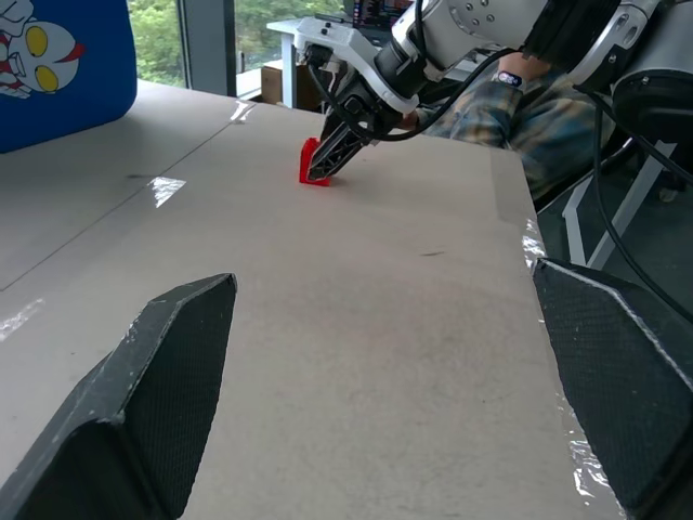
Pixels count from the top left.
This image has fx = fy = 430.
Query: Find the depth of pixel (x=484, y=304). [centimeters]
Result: Approx. 30.5 cm
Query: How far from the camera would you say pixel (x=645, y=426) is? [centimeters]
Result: Approx. 6.4 cm
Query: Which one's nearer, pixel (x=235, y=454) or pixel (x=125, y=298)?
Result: Pixel (x=235, y=454)
